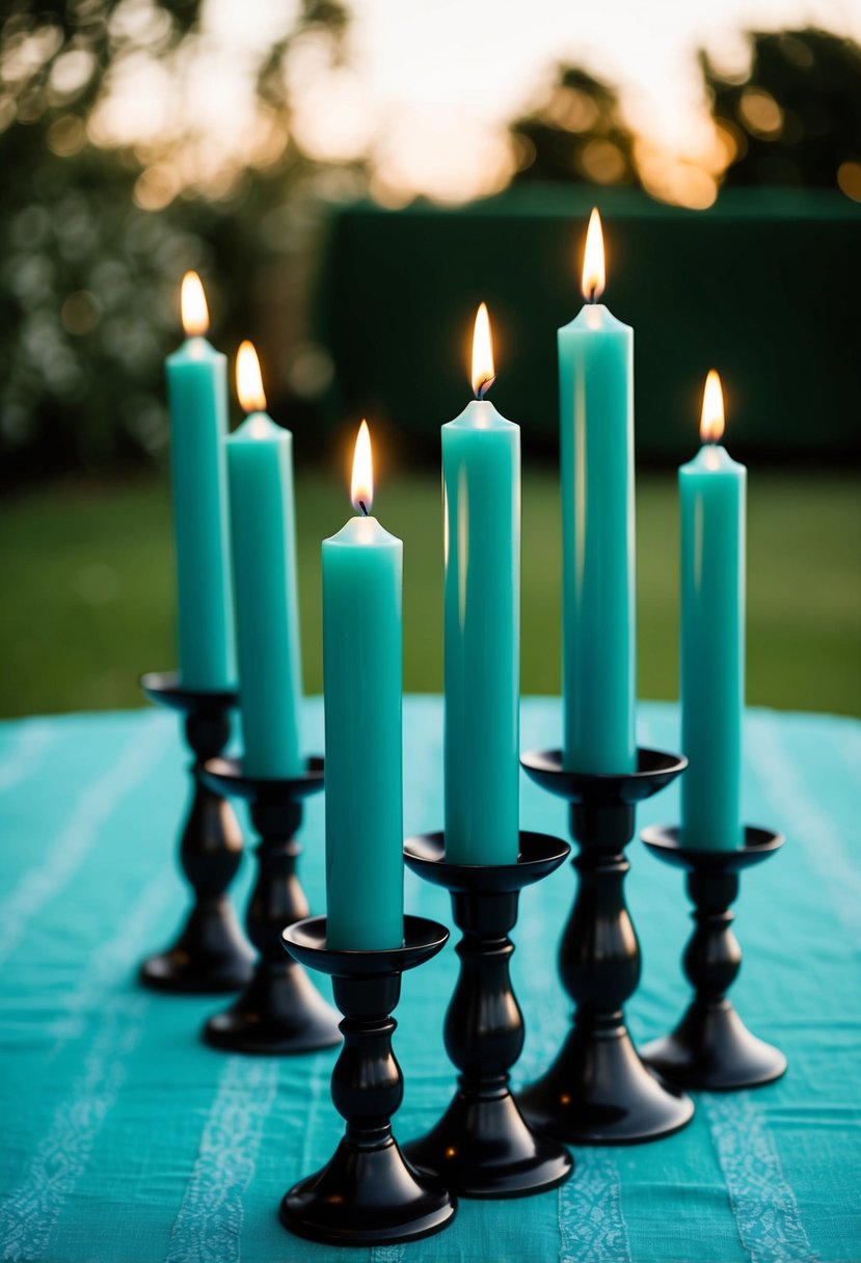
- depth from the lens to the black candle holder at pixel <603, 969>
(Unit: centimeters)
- Around 73.7 cm.
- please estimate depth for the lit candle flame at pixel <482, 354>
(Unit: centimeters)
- I'd estimate 68.8 cm.
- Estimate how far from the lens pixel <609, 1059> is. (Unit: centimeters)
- Close to 73.9 cm.
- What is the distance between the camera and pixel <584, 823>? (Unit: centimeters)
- The camera is 73.5 cm from pixel <584, 823>.
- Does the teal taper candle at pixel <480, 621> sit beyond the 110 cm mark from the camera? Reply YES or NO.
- NO
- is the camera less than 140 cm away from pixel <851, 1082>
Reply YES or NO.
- YES
